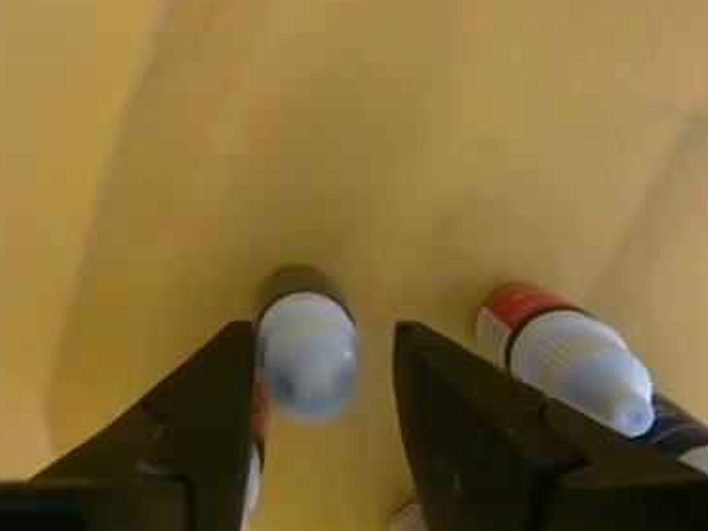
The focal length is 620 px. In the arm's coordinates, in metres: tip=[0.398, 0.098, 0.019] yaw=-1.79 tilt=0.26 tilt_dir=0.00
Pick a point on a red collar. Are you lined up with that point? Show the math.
Red collar: pixel (566, 358)
Going straight down, the gripper lands at: (338, 357)
Gap right in the picture ≈ 0.034 m
Gap up in the picture ≈ 0.003 m
Picture right, in the arm's axes = (cos(yaw), sin(yaw)) = (cos(-1.79), sin(-1.79)) = (-0.217, -0.976)
Picture up, in the arm's axes = (-sin(yaw), cos(yaw)) = (0.976, -0.217)
Move = gap right * picture right + gap up * picture up = 0.034 * (-0.217, -0.976) + 0.003 * (0.976, -0.217) = (-0.004, -0.034) m
Goal = tip + move = (0.398, 0.098) + (-0.004, -0.034) = (0.394, 0.064) m
Distance to move = sqrt((-0.004)^2 + (-0.034)^2) = 0.034 m
Lined up (within 0.02 m)? 0.034 >= 0.02, so no
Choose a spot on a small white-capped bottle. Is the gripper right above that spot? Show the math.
Small white-capped bottle: pixel (303, 349)
Going straight down, the gripper lands at: (338, 357)
Gap right in the picture ≈ -0.006 m
Gap up in the picture ≈ 0.005 m
Picture right, in the arm's axes = (cos(yaw), sin(yaw)) = (cos(-1.79), sin(-1.79)) = (-0.217, -0.976)
Picture up, in the arm's axes = (-sin(yaw), cos(yaw)) = (0.976, -0.217)
Move = gap right * picture right + gap up * picture up = -0.006 * (-0.217, -0.976) + 0.005 * (0.976, -0.217) = (0.006, 0.005) m
Goal = tip + move = (0.398, 0.098) + (0.006, 0.005) = (0.404, 0.103) m
Distance to move = sqrt(0.006^2 + 0.005^2) = 0.008 m
Lined up (within 0.02 m)? 0.008 < 0.02, so yes
